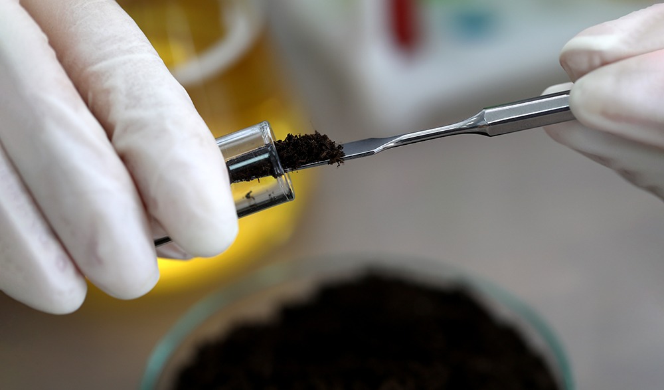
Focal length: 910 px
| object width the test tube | 1.9 cm |
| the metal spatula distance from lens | 20.1 cm |
